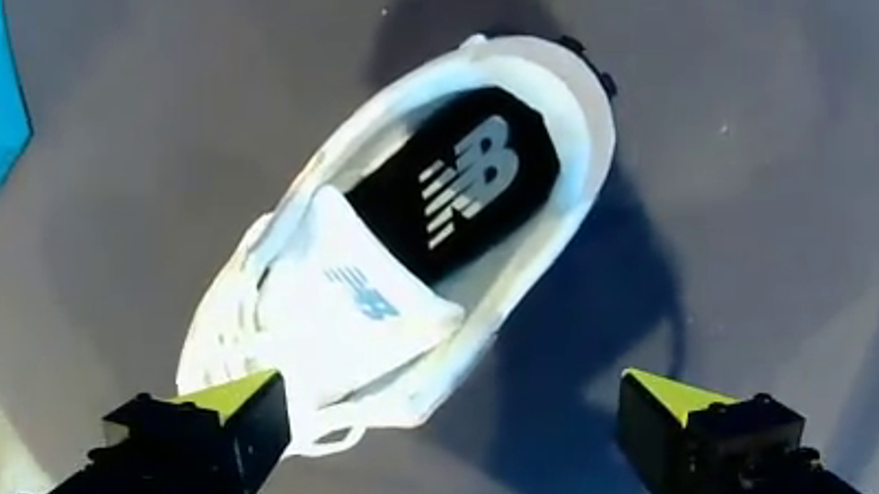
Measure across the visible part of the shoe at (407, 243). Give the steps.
Real span ≈ 8.8 cm
Endpoints: (310, 159), (500, 325)
Apparent span = √((500 − 310)² + (325 − 159)²) = 252 px
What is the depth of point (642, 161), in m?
0.236
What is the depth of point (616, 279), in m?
0.245
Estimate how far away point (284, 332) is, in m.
0.167
